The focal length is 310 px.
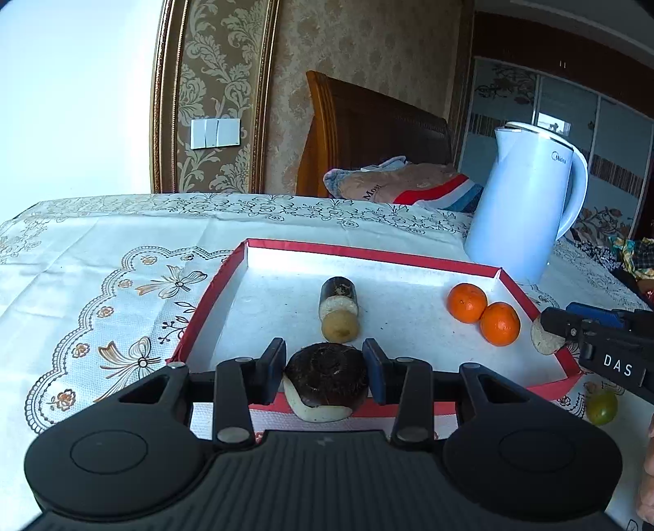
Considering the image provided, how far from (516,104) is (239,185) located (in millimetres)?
3423

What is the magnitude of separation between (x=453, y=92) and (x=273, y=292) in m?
2.890

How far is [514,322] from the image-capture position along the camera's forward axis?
0.253 meters

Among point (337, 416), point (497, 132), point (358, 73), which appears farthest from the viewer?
point (358, 73)

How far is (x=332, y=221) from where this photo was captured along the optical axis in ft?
1.661

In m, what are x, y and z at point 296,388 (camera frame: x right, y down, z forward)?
(-0.011, 0.049, 0.121)

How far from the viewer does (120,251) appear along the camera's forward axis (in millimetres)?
336

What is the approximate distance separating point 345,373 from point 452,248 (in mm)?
416

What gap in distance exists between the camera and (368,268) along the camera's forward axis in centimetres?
34.3

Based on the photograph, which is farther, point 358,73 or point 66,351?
point 358,73

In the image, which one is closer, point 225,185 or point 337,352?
point 337,352

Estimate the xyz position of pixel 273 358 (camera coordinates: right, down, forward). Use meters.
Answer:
(-0.021, 0.035, 0.121)

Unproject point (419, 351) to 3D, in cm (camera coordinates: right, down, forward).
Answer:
(8.4, 7.0, 25.3)

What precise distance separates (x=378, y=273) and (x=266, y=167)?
36.06 inches

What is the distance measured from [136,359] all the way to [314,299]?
0.175 m

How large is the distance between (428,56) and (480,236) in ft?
6.949

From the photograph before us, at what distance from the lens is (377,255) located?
0.341 m

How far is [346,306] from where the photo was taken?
256 millimetres

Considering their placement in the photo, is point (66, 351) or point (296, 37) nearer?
point (66, 351)

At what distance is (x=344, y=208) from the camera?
0.577 m

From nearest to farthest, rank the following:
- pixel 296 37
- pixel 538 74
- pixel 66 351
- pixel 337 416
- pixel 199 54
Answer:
pixel 337 416, pixel 66 351, pixel 199 54, pixel 296 37, pixel 538 74

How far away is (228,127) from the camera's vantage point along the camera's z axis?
2.804 ft

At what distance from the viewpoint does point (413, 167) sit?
5.057ft
